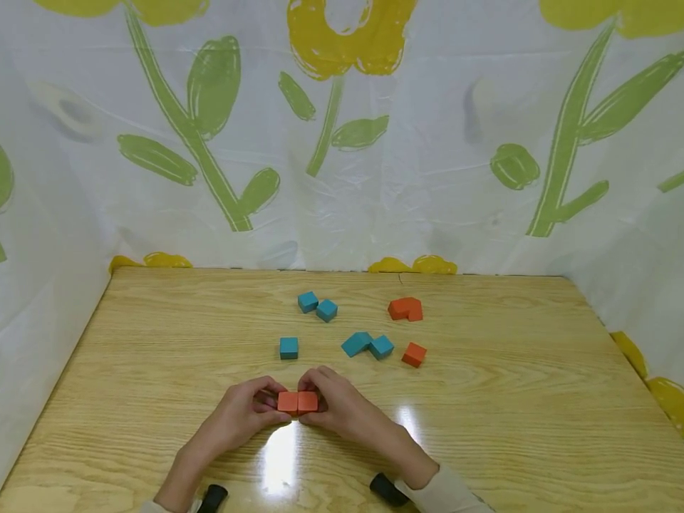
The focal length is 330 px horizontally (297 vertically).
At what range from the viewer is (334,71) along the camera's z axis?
1.373 ft

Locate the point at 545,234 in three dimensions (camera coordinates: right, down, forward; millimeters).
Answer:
(395, -48, 685)

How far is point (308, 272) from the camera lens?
727 mm

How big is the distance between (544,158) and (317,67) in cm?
39.6

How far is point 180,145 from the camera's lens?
1.618 ft

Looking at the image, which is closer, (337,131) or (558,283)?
(337,131)

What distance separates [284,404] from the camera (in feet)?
1.61

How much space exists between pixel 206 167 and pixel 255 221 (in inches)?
5.51

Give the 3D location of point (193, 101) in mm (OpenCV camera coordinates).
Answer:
(-201, -234, 439)

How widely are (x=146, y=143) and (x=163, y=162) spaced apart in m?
0.04

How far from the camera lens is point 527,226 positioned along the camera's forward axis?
673mm

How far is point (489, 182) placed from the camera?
1.953 feet

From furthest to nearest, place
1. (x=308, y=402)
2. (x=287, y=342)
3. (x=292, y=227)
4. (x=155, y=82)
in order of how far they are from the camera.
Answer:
(x=292, y=227)
(x=287, y=342)
(x=308, y=402)
(x=155, y=82)

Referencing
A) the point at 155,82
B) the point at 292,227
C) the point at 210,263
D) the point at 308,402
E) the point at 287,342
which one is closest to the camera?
the point at 155,82

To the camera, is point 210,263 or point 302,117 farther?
point 210,263

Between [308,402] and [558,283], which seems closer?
[308,402]

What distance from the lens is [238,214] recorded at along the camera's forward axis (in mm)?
589

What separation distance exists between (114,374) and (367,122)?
59.4cm

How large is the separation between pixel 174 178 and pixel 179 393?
0.39 metres

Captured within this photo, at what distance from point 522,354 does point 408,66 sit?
22.04 inches

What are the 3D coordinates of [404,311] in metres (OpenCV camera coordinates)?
(0.118, 0.115, 0.644)

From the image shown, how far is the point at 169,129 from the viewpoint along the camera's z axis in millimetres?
475

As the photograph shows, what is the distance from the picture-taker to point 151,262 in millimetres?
688
